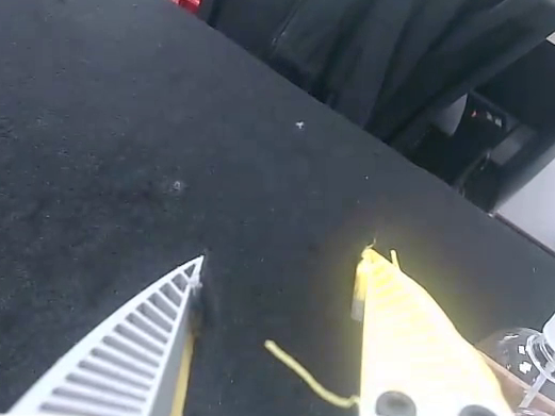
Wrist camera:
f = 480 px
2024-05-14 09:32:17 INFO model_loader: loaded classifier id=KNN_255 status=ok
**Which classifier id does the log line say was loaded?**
The log line says the classifier KNN_255 was loaded.

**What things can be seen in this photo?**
Two ribbed gripper fingers, yellow strands, a dark surface, black fabric, a clear plastic or glass object

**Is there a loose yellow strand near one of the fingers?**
Yes

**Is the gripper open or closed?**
Open

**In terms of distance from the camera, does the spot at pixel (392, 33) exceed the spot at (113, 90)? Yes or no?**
Yes

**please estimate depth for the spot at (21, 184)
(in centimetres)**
27.6

